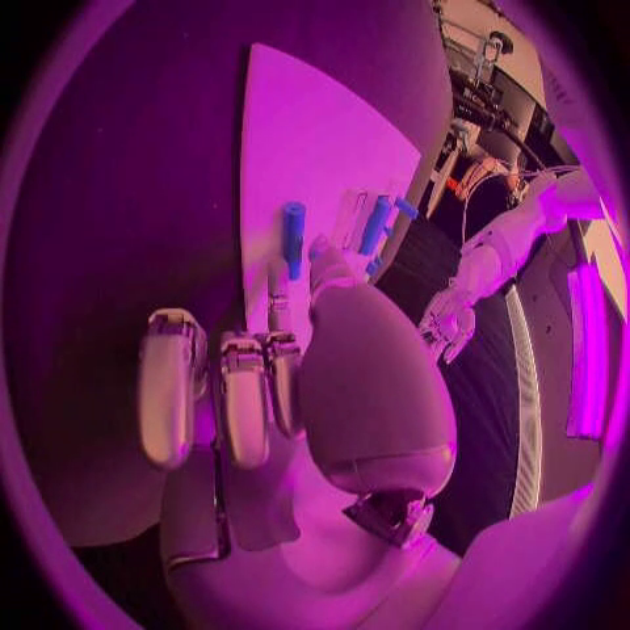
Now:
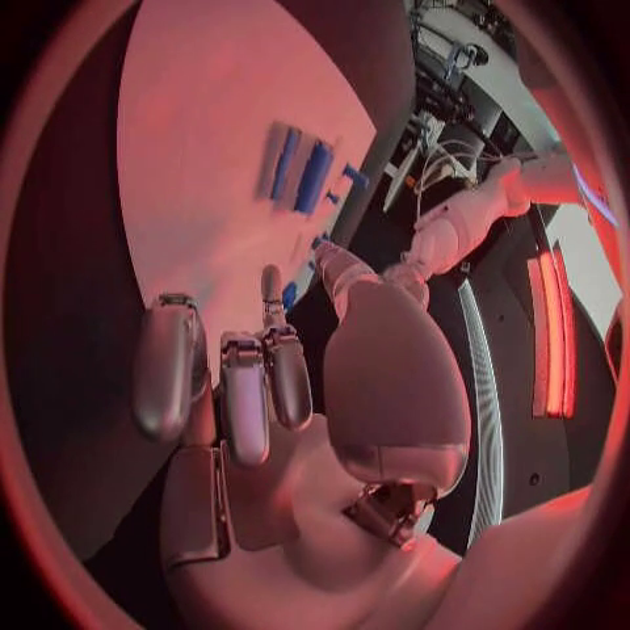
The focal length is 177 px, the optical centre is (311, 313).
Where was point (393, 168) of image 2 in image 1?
[435, 174]
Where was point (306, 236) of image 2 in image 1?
[362, 265]
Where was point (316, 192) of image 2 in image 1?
[376, 235]
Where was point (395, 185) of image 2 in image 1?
[438, 189]
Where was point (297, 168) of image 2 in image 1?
[361, 222]
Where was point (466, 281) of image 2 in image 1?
[513, 288]
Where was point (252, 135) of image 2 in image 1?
[331, 206]
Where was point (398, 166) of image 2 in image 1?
[439, 170]
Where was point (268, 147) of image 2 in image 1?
[341, 210]
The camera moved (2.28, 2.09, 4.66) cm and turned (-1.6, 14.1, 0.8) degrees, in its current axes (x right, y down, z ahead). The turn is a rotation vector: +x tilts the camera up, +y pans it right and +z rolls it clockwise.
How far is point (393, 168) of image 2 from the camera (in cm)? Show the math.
Match in image 1: (435, 174)
Lens distortion: too large to triangulate
Estimated depth ≈ 127.5 cm
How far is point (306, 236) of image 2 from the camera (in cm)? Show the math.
Match in image 1: (362, 265)
Lens distortion: too large to triangulate
Estimated depth ≈ 29.2 cm
